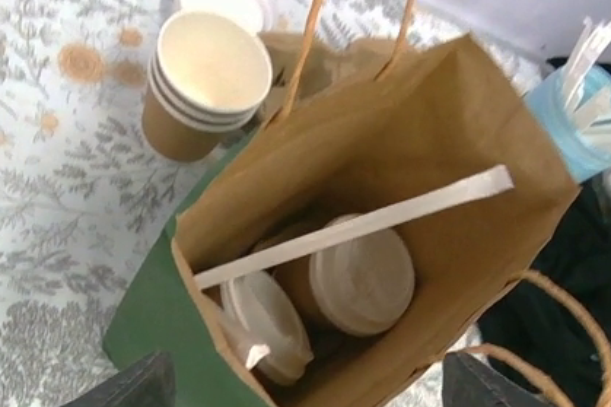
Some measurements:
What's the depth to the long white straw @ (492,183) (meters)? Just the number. 0.339
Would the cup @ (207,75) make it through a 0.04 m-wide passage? Nope
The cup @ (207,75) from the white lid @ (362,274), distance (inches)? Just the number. 7.2
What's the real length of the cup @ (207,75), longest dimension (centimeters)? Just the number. 12.3
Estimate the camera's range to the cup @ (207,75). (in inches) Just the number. 17.9
